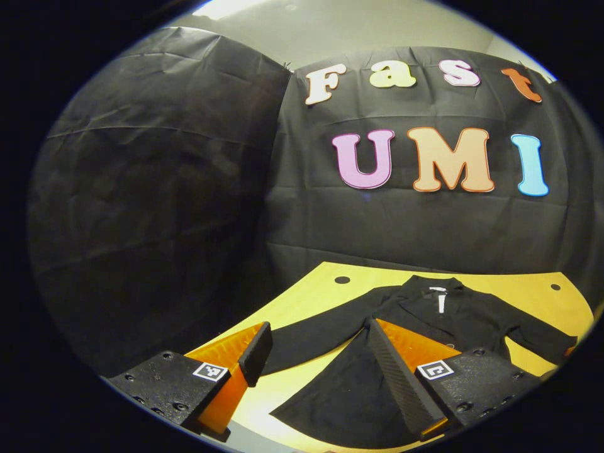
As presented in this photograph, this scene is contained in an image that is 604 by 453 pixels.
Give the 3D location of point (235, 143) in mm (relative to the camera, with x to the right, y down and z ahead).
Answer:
(-295, -404, 763)

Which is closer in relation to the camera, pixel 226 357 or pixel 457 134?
pixel 226 357

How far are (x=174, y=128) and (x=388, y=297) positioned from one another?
0.872m

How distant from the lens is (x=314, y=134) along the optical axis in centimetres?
94.9

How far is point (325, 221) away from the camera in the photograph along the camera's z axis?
37.70 inches

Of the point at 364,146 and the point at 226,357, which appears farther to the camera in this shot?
the point at 364,146

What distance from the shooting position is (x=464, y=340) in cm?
22.0

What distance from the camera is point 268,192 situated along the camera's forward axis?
1053 millimetres

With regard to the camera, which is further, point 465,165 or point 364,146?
point 364,146

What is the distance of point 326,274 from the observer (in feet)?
2.156

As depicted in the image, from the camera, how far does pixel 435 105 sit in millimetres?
536

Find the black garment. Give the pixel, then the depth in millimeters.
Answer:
[435, 314], 354 millimeters

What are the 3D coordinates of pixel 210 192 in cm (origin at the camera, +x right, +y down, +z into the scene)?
(-34.7, -14.5, 68.6)

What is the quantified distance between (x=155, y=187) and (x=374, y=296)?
0.723 meters

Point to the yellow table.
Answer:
(523, 293)

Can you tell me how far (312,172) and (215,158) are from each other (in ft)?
1.602

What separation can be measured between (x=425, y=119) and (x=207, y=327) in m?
1.304

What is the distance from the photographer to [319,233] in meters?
0.979

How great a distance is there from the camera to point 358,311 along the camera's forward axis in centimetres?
42.5
